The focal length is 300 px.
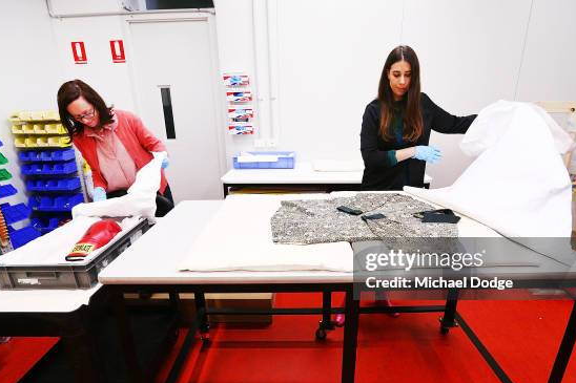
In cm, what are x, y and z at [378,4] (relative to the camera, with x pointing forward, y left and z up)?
(245, -75, 153)

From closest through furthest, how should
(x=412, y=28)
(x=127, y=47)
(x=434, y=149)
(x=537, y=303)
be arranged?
1. (x=434, y=149)
2. (x=537, y=303)
3. (x=412, y=28)
4. (x=127, y=47)

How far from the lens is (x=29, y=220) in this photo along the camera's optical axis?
2.87 m

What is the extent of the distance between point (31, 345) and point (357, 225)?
1953 millimetres

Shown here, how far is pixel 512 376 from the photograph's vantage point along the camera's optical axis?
1418 millimetres

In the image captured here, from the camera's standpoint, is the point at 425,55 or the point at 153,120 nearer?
the point at 425,55

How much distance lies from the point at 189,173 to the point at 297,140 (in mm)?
1376

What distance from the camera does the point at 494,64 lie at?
2523 mm

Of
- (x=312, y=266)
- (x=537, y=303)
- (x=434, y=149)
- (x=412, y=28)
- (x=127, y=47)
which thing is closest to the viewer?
(x=312, y=266)

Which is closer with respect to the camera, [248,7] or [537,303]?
[537,303]

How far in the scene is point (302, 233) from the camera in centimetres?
97

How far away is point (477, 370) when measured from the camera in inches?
57.3

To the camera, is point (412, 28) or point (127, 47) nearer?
point (412, 28)

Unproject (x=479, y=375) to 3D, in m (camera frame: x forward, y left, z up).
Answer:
(1.43, -0.95, -0.91)

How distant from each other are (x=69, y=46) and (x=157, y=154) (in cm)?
239

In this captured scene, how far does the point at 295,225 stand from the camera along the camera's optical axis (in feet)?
3.36

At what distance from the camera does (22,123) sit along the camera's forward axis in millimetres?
2614

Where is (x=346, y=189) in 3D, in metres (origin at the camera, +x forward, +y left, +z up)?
(2.28, -0.45, 0.02)

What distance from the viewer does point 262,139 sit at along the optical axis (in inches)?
110

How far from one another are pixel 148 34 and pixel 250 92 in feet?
4.29

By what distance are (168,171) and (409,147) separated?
2.69 metres

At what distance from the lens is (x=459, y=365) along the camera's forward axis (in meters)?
1.49

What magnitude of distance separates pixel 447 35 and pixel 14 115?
3.73 metres
